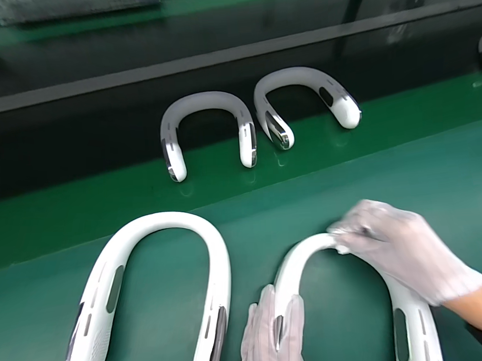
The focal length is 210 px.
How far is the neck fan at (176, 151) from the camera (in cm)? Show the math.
Opposite edges: (160, 137), (256, 137)
Actual size ~ 19.7 cm
Size in pixels = 256 - 160 = 96 px
Distance from the camera = focal length * actual size / size in pixels = 210 * 19.7 / 96 = 43.1 cm
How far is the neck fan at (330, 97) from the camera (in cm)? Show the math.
Opposite edges: (258, 120), (348, 92)
Actual size ~ 20.7 cm
Size in pixels = sqrt((348 - 258)**2 + (120 - 92)**2) = 94 px
Distance from the camera = focal length * actual size / size in pixels = 210 * 20.7 / 94 = 46.2 cm
